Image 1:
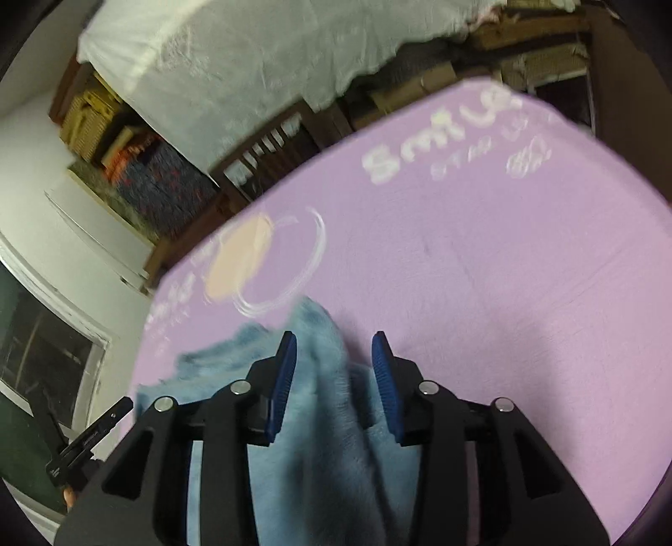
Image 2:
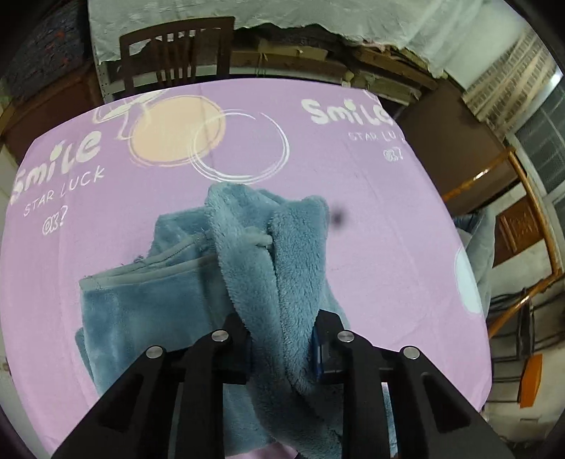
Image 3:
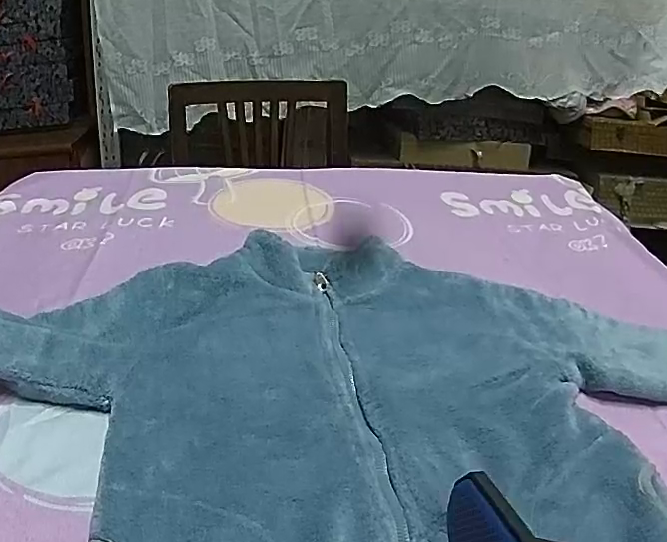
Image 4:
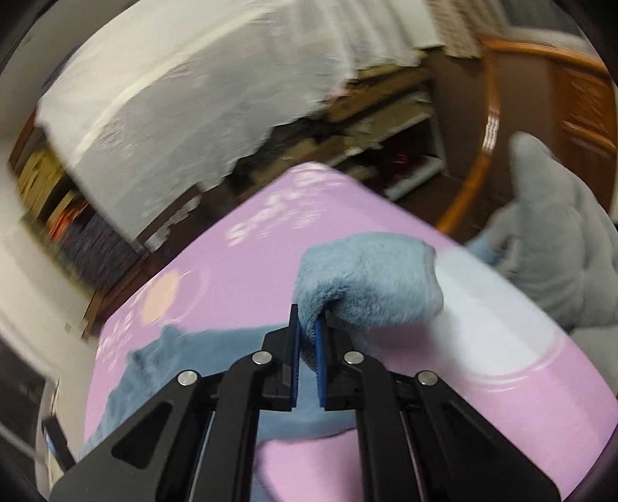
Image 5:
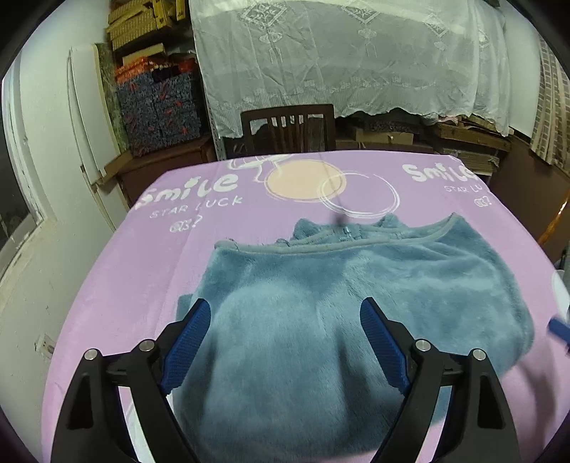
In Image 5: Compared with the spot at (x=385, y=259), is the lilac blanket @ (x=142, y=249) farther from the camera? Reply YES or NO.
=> YES
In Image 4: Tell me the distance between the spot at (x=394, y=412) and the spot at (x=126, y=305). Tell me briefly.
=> Estimated: 76.4 centimeters.
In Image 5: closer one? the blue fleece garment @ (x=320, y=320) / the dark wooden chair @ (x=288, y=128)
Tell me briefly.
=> The blue fleece garment is closer to the camera.
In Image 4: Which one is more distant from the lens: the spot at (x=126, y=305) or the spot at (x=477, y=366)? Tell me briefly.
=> The spot at (x=126, y=305) is farther.
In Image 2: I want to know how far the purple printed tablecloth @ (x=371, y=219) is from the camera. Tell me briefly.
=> Roughly 30.4 centimeters from the viewpoint.
